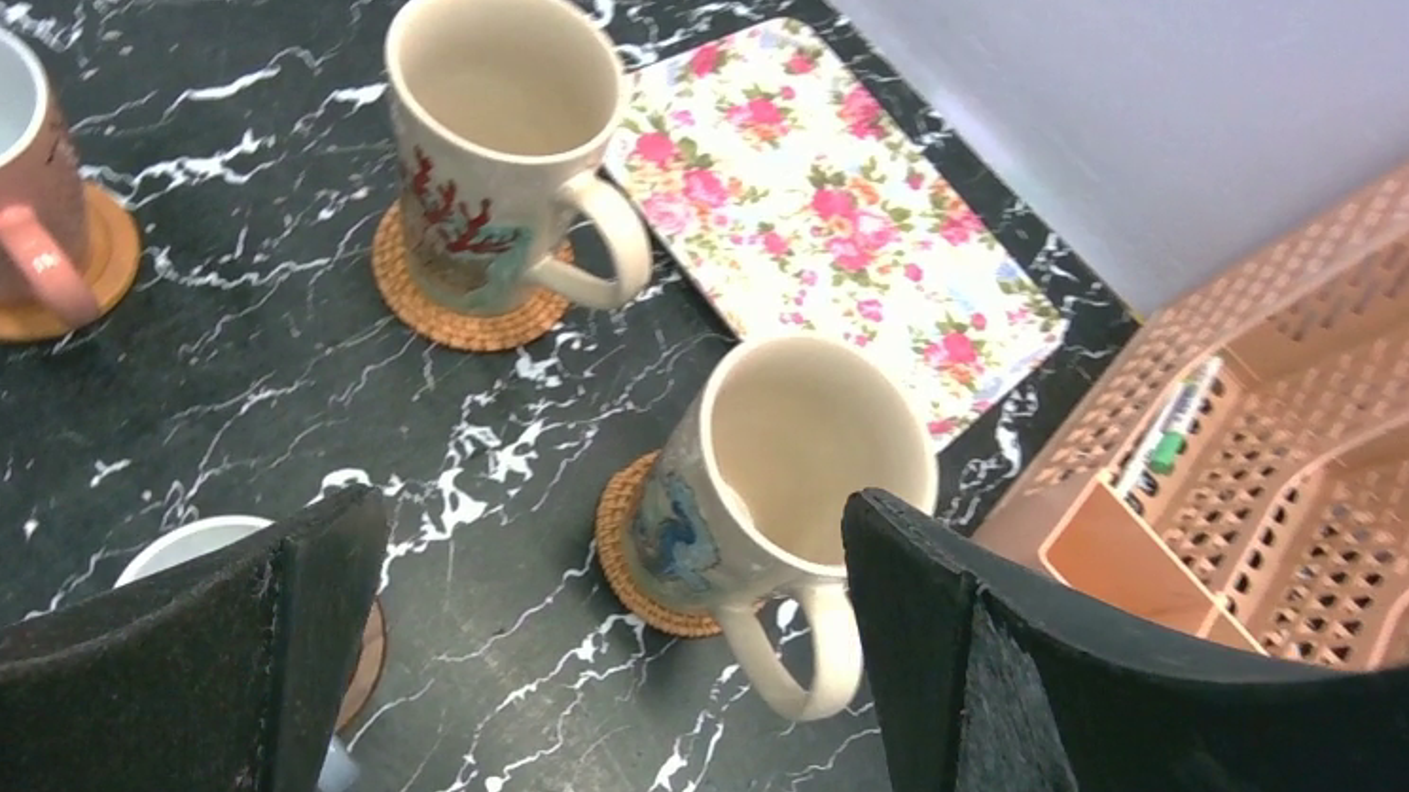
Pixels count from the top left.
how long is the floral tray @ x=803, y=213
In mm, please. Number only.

297

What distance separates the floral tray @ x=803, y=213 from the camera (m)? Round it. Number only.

0.52

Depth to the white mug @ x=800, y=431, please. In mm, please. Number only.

338

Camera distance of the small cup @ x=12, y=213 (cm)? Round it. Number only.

29

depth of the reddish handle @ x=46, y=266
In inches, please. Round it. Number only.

11

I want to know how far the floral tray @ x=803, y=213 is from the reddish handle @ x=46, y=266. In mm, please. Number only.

398

